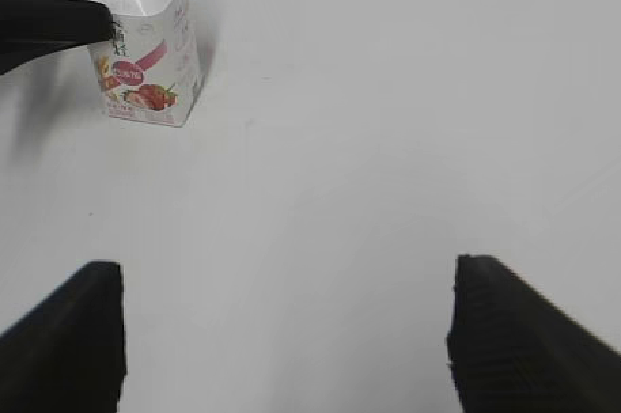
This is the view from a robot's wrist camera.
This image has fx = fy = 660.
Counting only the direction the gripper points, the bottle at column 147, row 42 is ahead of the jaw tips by 28.1 cm.
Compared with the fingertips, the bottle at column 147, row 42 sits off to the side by 7.6 cm left.
